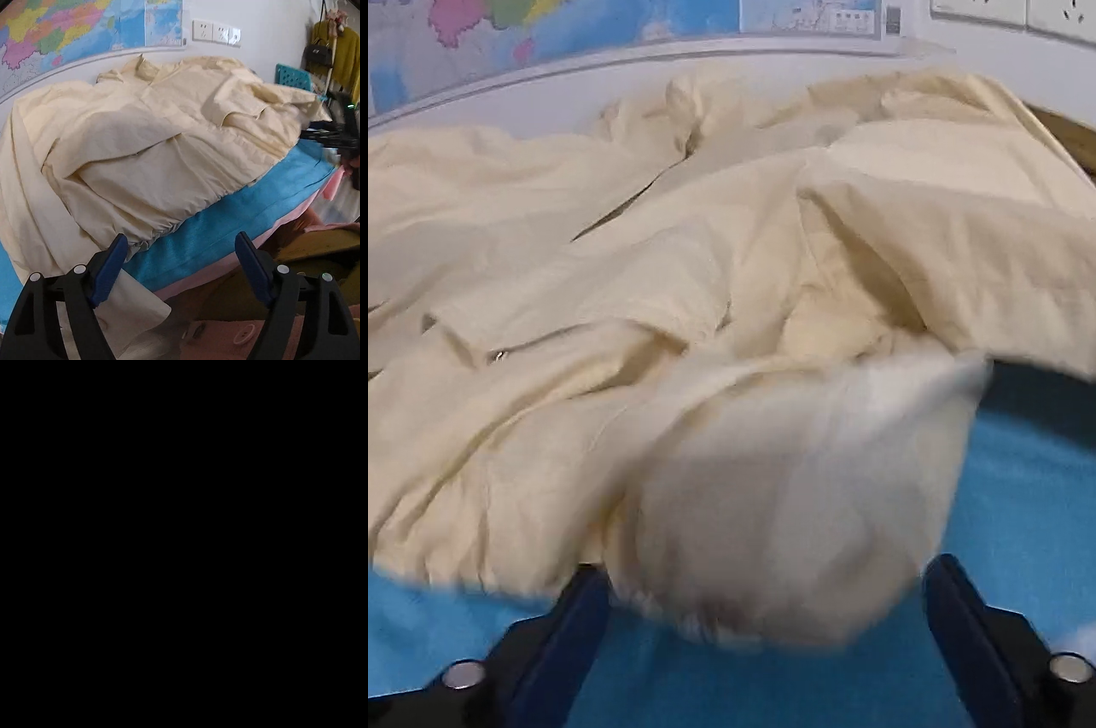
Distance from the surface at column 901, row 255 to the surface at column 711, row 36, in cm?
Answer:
I get 40.7 centimetres.
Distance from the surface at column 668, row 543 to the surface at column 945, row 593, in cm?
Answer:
I get 6.4 centimetres.
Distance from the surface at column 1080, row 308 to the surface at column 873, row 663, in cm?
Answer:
I get 12.0 centimetres.
